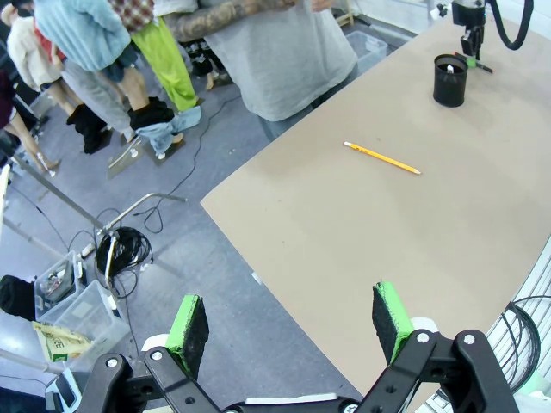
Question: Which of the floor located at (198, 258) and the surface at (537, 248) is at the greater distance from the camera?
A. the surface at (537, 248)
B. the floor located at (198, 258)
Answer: B. the floor located at (198, 258)

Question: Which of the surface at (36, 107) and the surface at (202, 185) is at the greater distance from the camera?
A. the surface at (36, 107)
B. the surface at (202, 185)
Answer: A. the surface at (36, 107)

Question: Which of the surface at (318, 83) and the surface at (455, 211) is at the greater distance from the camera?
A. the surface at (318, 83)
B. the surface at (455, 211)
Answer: A. the surface at (318, 83)

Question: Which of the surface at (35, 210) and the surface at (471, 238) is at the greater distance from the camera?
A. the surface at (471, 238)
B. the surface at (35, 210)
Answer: B. the surface at (35, 210)

